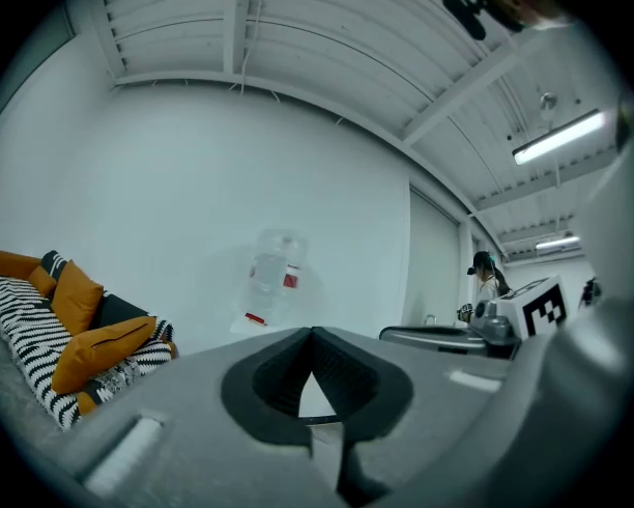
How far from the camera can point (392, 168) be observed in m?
1.474

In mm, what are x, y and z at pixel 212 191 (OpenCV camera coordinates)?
(-683, -415, 871)

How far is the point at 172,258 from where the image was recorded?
732 mm

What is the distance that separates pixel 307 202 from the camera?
1.075 m

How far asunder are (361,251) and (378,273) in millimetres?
233

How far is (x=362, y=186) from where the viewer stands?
127.6 centimetres

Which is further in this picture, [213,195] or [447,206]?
[447,206]

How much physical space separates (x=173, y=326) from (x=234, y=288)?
460mm

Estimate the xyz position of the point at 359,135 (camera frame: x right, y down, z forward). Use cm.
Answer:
(46.6, -126.5, 140.7)

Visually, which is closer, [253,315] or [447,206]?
[253,315]

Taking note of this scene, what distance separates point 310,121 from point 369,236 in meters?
1.217

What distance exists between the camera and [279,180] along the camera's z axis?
40.61 inches

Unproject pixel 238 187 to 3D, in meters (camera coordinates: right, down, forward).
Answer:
(-0.522, -0.450, 0.932)

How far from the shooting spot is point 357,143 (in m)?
1.366

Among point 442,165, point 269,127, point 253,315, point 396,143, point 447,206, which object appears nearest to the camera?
point 253,315

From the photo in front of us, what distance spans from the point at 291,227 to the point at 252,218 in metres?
0.261

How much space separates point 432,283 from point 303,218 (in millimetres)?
1731

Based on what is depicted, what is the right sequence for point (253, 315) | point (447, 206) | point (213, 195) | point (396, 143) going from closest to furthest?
1. point (253, 315)
2. point (213, 195)
3. point (396, 143)
4. point (447, 206)

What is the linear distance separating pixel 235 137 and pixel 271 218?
30.05 inches

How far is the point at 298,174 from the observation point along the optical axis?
1090 millimetres

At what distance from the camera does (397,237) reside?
1.324 meters

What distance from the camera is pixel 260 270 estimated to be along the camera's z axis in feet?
2.202
